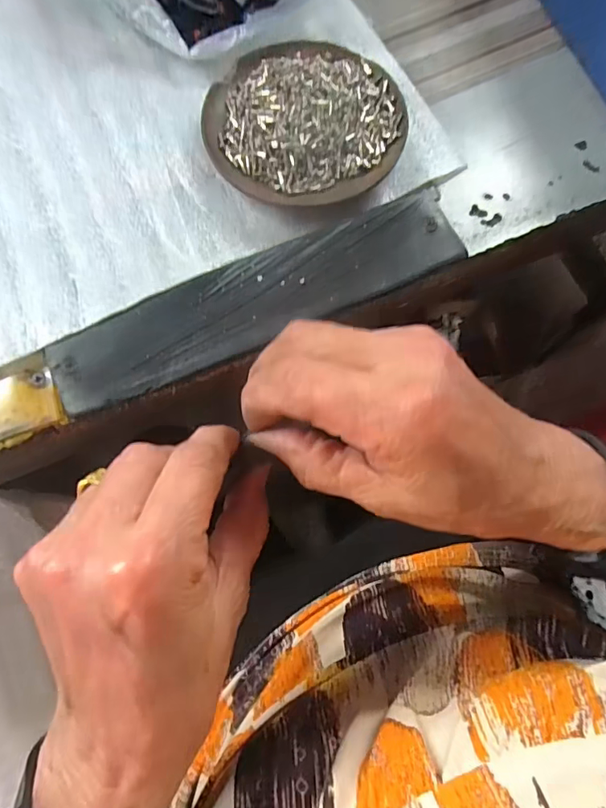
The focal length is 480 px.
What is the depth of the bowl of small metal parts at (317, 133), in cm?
27.6
